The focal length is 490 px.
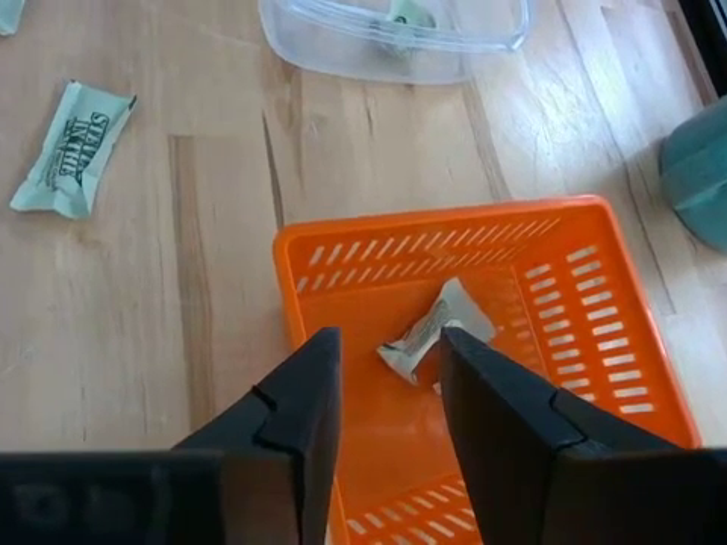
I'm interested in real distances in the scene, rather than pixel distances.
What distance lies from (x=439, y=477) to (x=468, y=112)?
195 mm

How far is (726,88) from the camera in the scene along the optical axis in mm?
378

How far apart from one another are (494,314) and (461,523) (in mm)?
100

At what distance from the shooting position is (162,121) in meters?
0.216

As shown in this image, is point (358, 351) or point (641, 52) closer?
point (358, 351)

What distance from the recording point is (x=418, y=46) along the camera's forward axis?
244 mm

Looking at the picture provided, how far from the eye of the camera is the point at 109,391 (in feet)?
0.583

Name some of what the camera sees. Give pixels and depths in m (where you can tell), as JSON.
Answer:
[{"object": "crumpled packet", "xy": [433, 336]}, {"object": "orange basket", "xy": [585, 303], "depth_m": 0.227}]

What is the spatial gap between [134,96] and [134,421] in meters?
0.137

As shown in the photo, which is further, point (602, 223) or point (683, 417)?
point (602, 223)

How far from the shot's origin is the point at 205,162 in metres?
0.217

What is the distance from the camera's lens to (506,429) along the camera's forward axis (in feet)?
0.247

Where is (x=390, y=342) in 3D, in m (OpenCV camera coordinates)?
(0.012, 0.031, 0.220)

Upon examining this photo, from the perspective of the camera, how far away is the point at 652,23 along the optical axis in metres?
0.383

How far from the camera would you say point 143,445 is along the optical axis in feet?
0.579

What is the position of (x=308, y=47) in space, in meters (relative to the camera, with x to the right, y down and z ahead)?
(-0.028, -0.113, 0.247)

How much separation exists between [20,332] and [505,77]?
0.934 ft

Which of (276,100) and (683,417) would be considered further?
(276,100)
